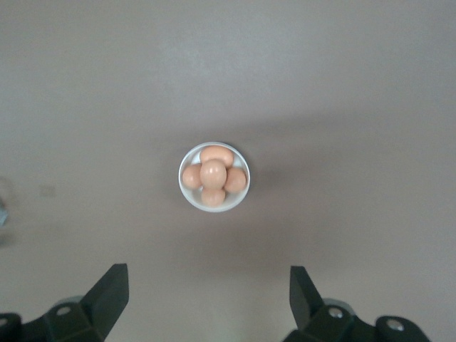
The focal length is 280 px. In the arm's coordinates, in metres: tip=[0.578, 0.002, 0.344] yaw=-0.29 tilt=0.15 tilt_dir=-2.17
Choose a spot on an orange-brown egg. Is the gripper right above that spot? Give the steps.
Orange-brown egg: at (236, 181)
Spot straight below the gripper: (229, 160)
Offset right in the picture ~ 0.012 m
Offset up in the picture ~ -0.032 m
Picture right, in the arm's axes = (cos(yaw), sin(yaw)) = (cos(-0.29), sin(-0.29)) = (0.958, -0.286)
Picture up, in the arm's axes = (-sin(yaw), cos(yaw)) = (0.286, 0.958)
Move = offset right * picture right + offset up * picture up = 0.012 * (0.958, -0.286) + (-0.032) * (0.286, 0.958) = (0.002, -0.034) m
Goal = tip + move = (0.578, 0.002) + (0.002, -0.034) = (0.580, -0.032) m
Length of the move = sqrt(0.002**2 + (-0.034)**2) = 0.034 m
Lined up (within 0.02 m)? 0.034 >= 0.02, so no
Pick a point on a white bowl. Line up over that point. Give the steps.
White bowl: at (233, 199)
Spot straight below the gripper: (229, 160)
Offset right in the picture ~ 0.006 m
Offset up in the picture ~ -0.068 m
Picture right, in the arm's axes = (cos(yaw), sin(yaw)) = (cos(-0.29), sin(-0.29)) = (0.958, -0.286)
Picture up, in the arm's axes = (-sin(yaw), cos(yaw)) = (0.286, 0.958)
Move = offset right * picture right + offset up * picture up = 0.006 * (0.958, -0.286) + (-0.068) * (0.286, 0.958) = (-0.014, -0.067) m
Goal = tip + move = (0.578, 0.002) + (-0.014, -0.067) = (0.564, -0.065) m
Length of the move = sqrt((-0.014)**2 + (-0.067)**2) = 0.068 m
Already lined up (within 0.02 m)? 0.068 >= 0.02, so no
